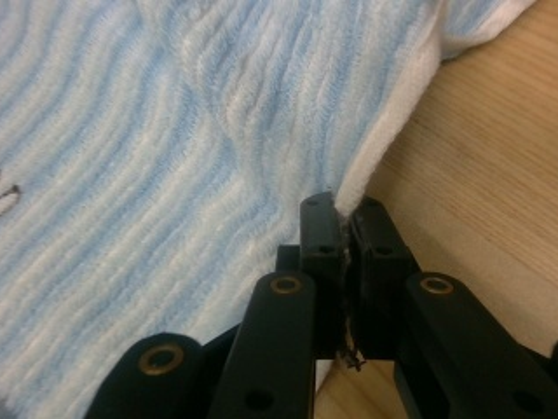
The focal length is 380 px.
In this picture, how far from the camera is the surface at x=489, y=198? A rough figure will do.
Approx. 11 centimeters.
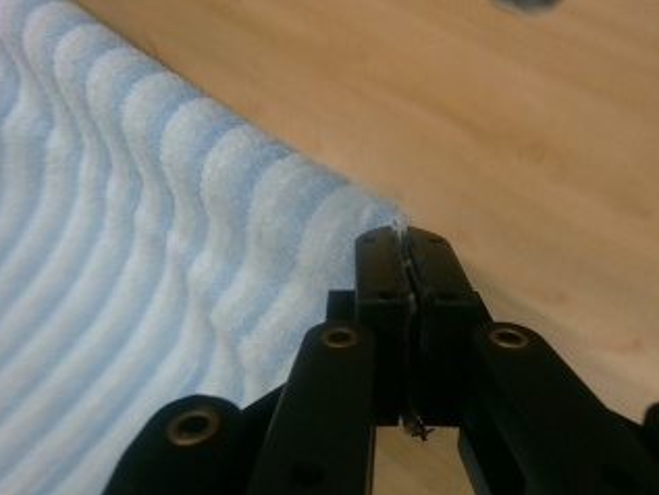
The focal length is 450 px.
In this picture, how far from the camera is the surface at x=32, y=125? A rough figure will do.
Approx. 25 centimeters.
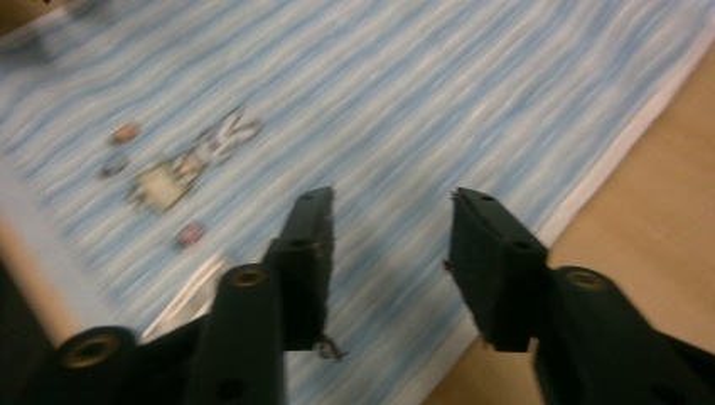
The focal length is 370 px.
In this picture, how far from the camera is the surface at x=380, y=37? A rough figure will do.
Approx. 19 centimeters.
